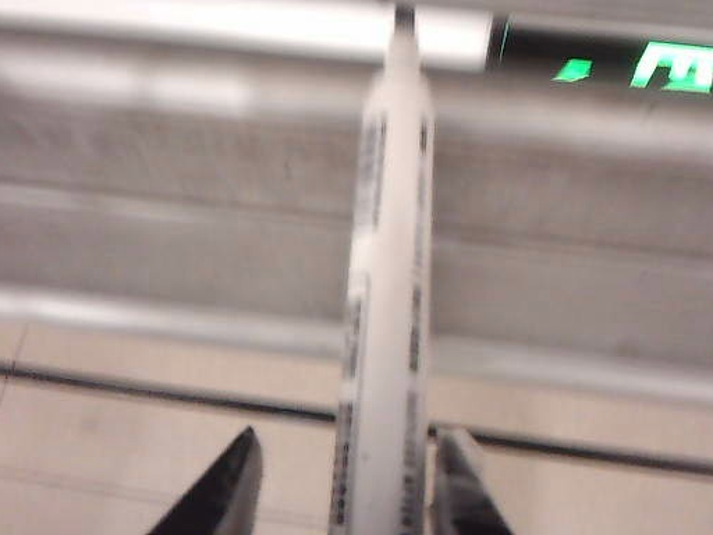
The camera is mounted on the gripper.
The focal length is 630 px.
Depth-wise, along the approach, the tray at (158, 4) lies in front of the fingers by 82 millimetres.
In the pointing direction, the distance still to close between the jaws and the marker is 22 millimetres.
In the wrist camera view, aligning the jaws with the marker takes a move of 6 millimetres to the right and 13 millimetres up.
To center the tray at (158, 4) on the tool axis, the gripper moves 48 millimetres to the left and 44 millimetres up.
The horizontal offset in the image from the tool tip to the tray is 48 millimetres to the left.
